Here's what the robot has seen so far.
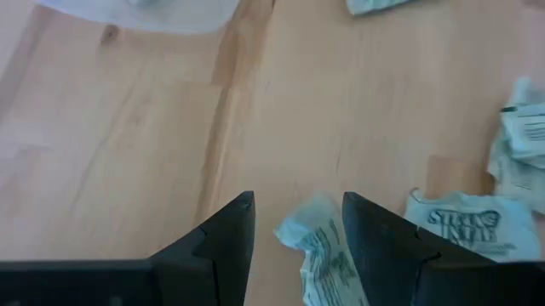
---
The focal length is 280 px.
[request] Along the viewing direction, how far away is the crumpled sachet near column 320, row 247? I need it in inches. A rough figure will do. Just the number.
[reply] 4
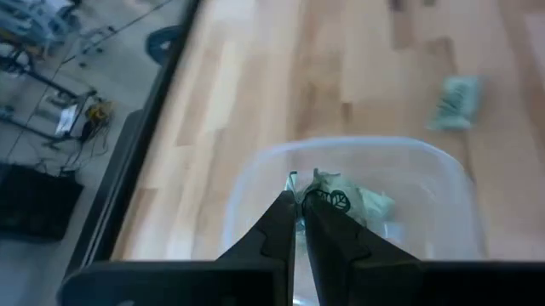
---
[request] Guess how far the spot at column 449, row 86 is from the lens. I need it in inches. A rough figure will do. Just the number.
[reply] 8
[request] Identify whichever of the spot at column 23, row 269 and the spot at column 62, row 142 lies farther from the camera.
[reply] spot at column 62, row 142
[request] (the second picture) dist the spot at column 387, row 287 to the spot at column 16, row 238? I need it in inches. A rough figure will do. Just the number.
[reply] 103
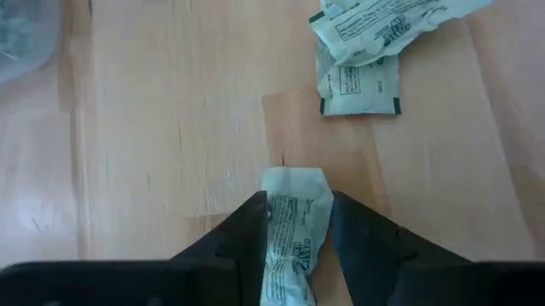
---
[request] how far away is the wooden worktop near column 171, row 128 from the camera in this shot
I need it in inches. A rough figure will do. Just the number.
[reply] 5
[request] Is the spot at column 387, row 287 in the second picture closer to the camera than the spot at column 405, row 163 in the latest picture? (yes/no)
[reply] yes
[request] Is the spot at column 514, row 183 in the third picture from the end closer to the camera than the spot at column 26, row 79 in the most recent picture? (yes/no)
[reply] yes
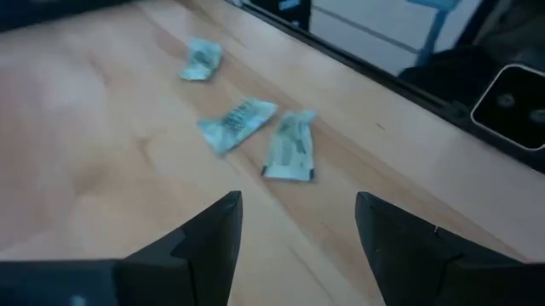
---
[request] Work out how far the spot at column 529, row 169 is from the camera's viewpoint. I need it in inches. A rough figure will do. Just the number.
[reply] 7
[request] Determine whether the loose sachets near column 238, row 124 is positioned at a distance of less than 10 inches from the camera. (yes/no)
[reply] yes
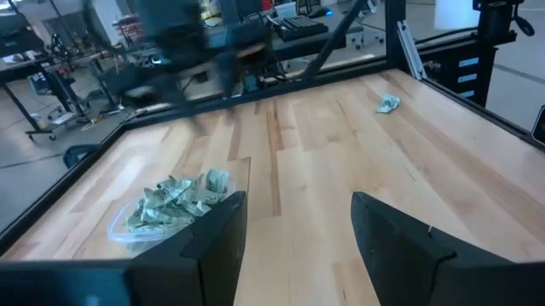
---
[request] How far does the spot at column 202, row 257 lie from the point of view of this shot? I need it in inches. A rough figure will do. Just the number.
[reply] 2
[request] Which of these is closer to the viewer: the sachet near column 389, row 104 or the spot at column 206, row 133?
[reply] sachet near column 389, row 104
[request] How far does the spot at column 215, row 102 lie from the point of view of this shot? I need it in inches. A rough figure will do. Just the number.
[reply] 28
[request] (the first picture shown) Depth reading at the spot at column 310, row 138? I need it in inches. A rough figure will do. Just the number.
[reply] 5
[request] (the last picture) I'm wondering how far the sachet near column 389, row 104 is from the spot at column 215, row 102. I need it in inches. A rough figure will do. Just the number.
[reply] 17
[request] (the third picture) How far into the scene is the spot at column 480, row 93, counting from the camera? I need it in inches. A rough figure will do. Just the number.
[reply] 4
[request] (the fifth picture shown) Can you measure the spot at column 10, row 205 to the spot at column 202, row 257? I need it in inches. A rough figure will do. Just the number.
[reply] 130
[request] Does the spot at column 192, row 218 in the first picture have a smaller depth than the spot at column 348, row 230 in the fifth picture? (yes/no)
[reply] yes
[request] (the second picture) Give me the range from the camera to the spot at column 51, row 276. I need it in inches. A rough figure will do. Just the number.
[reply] 76
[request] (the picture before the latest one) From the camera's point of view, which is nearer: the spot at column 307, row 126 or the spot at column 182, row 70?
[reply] spot at column 307, row 126
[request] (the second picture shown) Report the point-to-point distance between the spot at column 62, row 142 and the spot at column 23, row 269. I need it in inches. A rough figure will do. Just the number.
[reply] 47
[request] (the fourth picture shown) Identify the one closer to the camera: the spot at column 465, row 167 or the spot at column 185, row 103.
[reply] spot at column 465, row 167
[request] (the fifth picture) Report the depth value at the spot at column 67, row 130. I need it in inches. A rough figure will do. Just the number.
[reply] 147
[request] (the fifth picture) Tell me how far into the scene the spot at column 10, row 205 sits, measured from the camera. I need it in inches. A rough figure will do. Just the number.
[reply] 94
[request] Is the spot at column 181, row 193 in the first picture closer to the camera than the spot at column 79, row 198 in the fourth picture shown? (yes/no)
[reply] yes
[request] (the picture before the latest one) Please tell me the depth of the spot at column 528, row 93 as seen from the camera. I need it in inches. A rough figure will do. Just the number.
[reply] 6
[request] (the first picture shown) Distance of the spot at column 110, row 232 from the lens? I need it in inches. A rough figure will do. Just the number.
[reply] 5
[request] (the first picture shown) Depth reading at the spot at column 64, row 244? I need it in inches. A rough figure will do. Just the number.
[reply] 5
